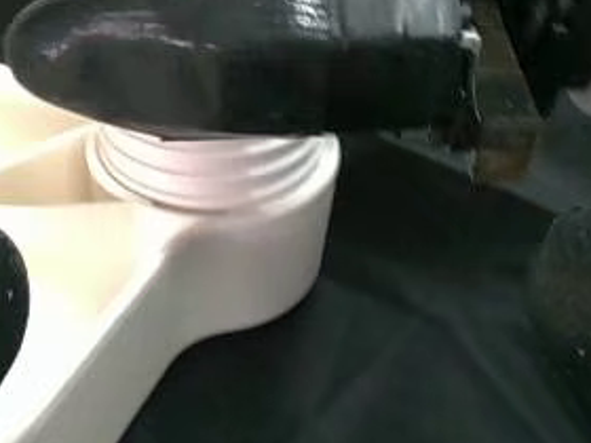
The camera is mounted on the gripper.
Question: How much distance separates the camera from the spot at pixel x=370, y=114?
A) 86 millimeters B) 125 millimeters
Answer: B) 125 millimeters

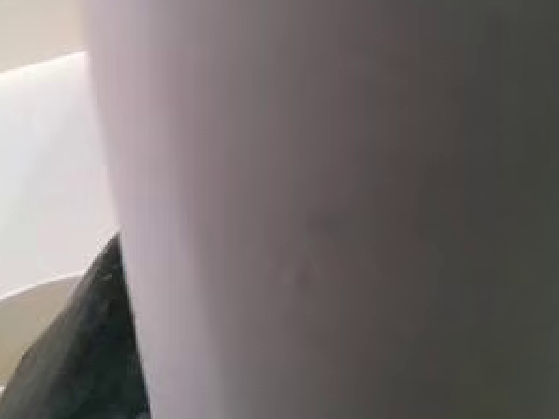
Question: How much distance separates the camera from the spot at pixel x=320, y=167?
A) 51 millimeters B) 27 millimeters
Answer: A) 51 millimeters

